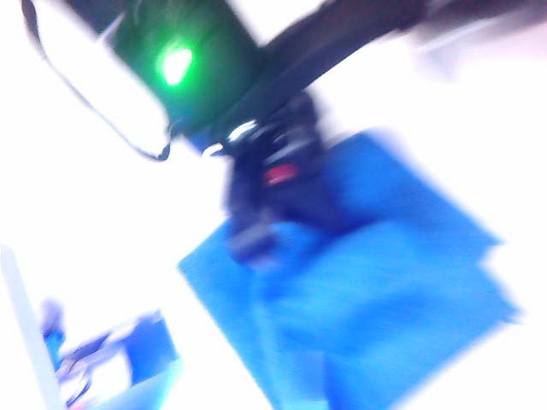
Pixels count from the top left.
Straight-line distance, the point at x=226, y=335 to the rag at x=385, y=299? Tell me briefly.
Roughly 10 cm.
How far would I have to move to get from the point at x=313, y=133 to the point at x=223, y=49 in a straight line? Tell me briefly.
About 5 cm, straight-line.
which one closer to camera, the point at x=223, y=49 or the rag at x=385, y=299? Answer in a sentence.
The point at x=223, y=49 is the nearer one.
